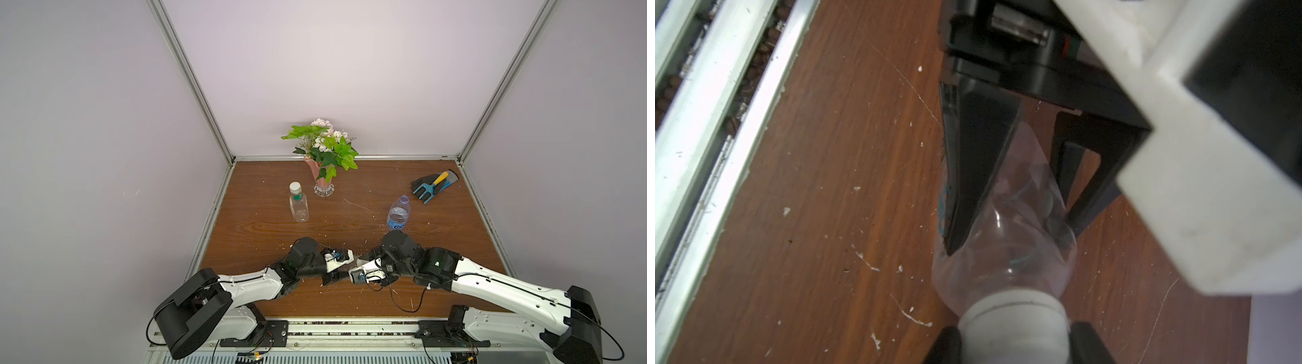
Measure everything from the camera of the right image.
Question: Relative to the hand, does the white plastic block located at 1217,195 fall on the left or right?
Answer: right

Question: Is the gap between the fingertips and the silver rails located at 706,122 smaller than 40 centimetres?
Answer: Yes

